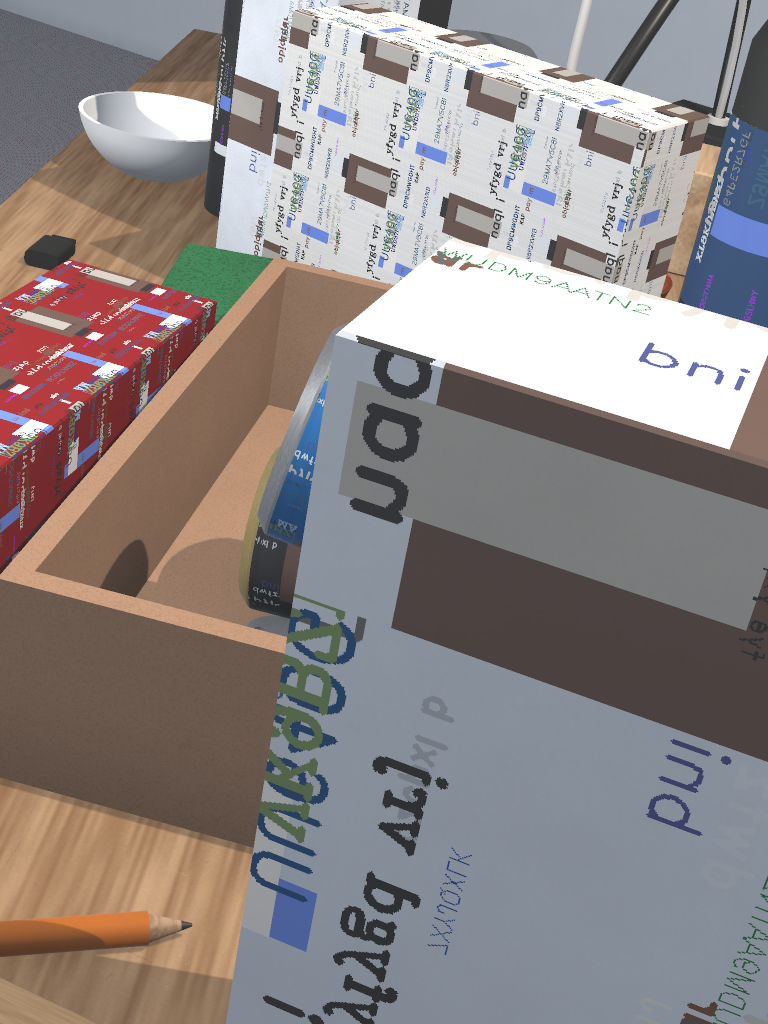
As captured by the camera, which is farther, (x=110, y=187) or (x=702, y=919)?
(x=110, y=187)

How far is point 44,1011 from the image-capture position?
13.82 inches

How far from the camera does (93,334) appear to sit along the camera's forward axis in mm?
586

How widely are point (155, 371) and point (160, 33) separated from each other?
444.1cm

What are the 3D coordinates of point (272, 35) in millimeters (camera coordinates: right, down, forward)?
(-61, -261, 801)

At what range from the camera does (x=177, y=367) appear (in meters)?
0.614

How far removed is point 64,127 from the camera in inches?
157.67

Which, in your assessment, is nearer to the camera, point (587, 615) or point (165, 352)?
point (587, 615)

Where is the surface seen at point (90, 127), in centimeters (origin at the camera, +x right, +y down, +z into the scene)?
(-19.0, -25.0, 95.0)

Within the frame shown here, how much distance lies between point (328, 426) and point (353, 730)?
63 millimetres

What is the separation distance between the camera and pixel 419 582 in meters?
0.263

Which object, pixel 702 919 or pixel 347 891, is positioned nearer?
pixel 702 919

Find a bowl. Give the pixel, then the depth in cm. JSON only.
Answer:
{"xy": [150, 122], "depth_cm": 102.3}

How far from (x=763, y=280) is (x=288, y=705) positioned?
0.552 m

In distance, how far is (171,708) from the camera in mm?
436

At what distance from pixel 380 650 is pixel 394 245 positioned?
499 millimetres

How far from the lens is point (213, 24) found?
4.615 meters

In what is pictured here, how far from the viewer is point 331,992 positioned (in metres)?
0.316
